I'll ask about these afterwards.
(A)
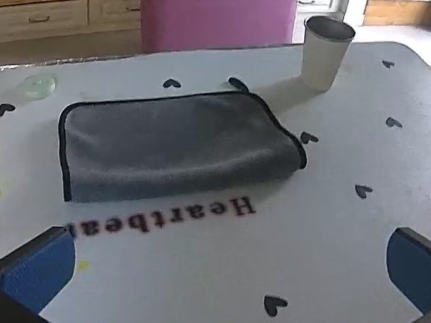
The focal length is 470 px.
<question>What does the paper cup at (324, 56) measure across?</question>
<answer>The estimated width of the paper cup at (324, 56) is 6.6 cm.</answer>
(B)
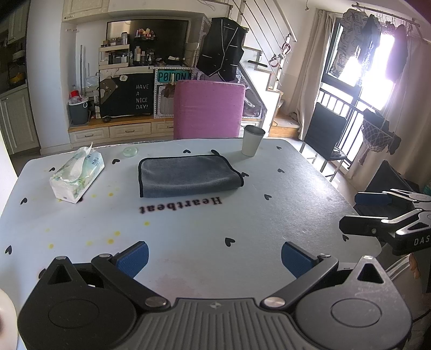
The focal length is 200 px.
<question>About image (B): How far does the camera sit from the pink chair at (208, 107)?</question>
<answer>Looking through the camera, the pink chair at (208, 107) is about 193.4 cm away.</answer>
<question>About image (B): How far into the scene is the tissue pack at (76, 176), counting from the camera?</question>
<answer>In camera coordinates, the tissue pack at (76, 176) has a depth of 45.1 cm.</answer>
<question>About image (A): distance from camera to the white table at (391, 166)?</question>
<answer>The white table at (391, 166) appears at a camera distance of 64.4 cm.</answer>
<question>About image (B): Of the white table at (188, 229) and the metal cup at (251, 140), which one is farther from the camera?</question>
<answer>Of the metal cup at (251, 140) and the white table at (188, 229), the one sitting further away is the metal cup.</answer>
